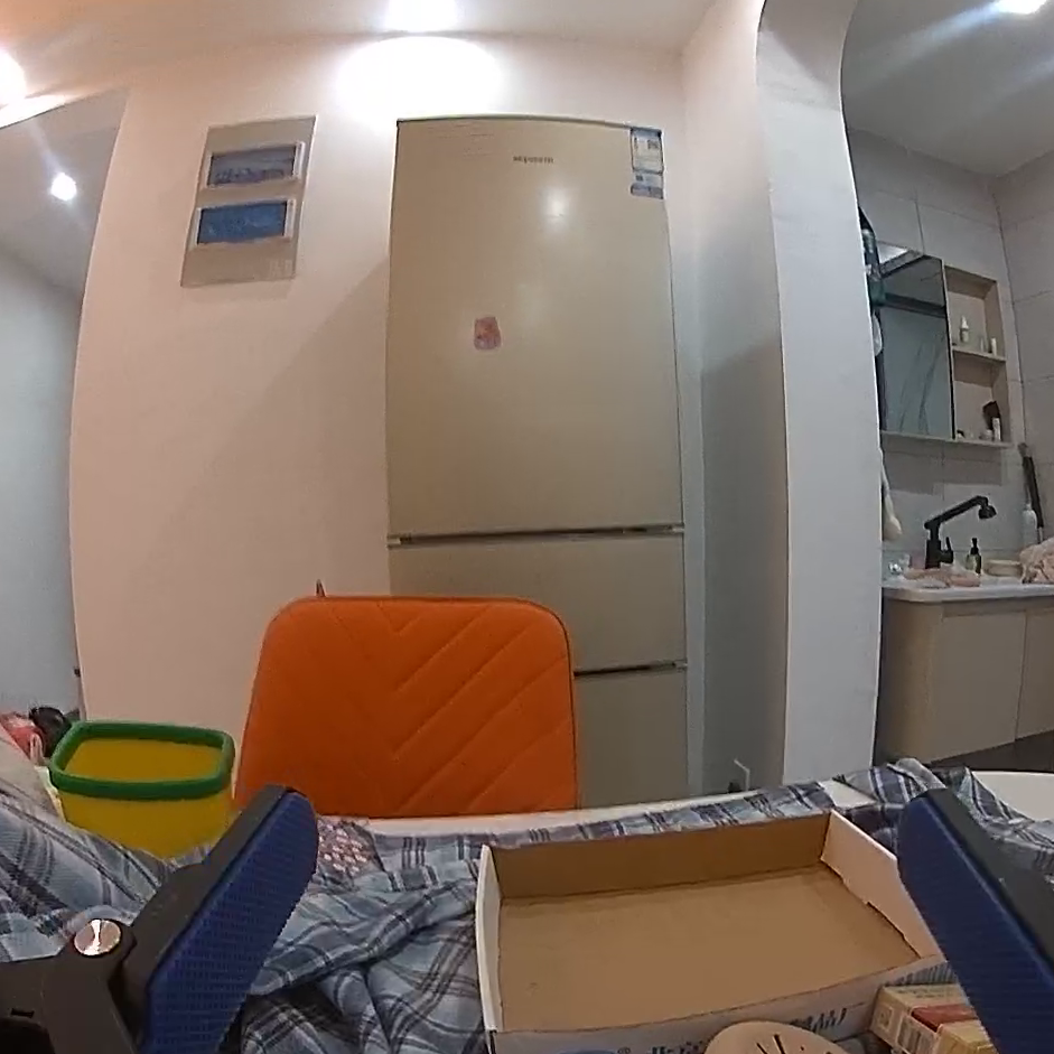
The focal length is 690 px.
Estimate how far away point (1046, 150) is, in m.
1.667
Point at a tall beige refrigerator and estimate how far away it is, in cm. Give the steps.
Position in the image: (533, 401)
Opposite edges: (388, 465), (678, 458)
Span in pixels = √((678 - 388)² + (465 - 458)²) = 290 px
Physical span ≈ 51.6 cm
Depth = focal length × physical span / span in pixels = 690 × 51.6 / 290 = 122.8 cm
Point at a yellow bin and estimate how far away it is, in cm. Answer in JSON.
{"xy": [147, 785], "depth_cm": 36.8}
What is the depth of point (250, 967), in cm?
7.9
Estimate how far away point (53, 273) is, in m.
2.306
